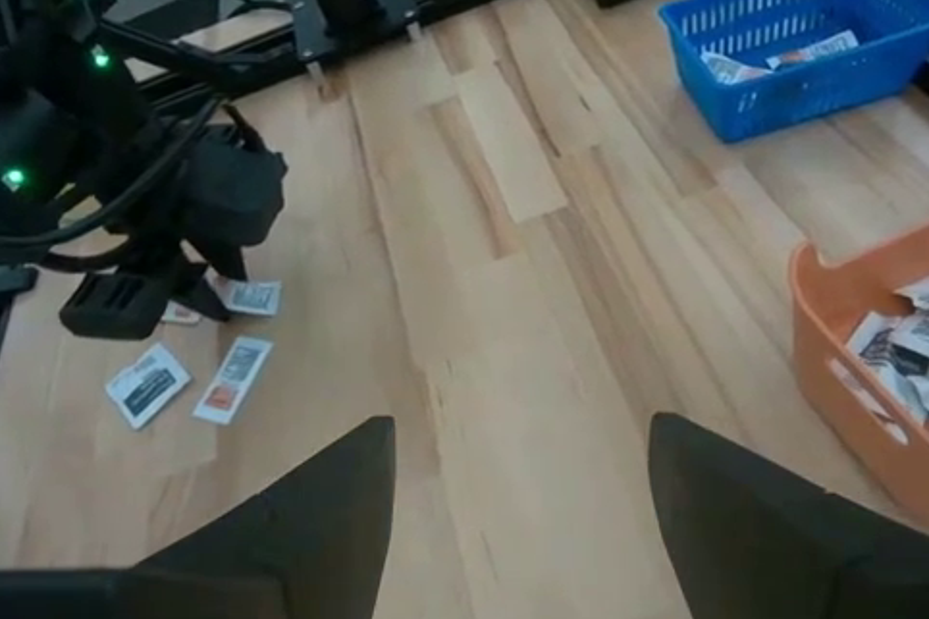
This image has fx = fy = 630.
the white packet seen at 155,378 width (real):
5.0 cm
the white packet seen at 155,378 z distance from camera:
44.5 cm
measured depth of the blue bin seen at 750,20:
46.9 cm
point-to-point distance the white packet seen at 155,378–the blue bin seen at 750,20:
51.6 cm
